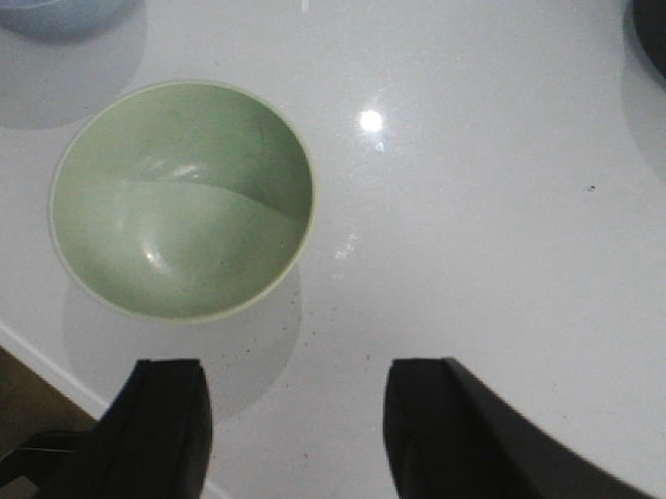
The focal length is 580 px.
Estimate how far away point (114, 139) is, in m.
0.310
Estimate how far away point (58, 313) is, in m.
0.336
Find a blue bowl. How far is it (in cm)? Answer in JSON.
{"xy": [40, 6], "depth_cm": 33.4}
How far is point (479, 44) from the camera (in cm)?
39.0
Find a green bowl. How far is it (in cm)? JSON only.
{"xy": [183, 196], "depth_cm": 34.2}
